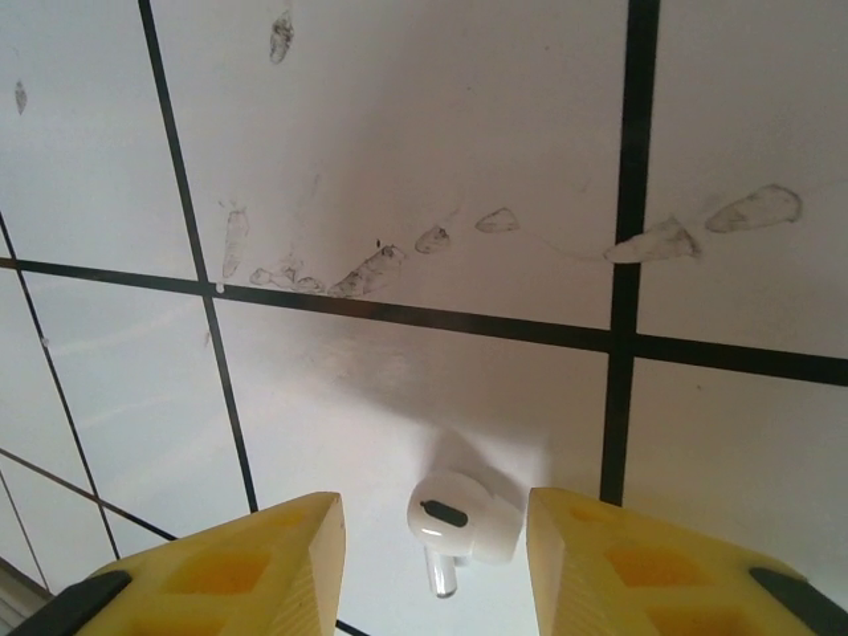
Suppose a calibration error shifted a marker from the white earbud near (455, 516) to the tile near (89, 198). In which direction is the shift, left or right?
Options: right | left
left

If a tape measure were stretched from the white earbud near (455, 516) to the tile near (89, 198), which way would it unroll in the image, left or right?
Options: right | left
left

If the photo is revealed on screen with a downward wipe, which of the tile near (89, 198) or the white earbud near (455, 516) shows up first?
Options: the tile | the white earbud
the tile

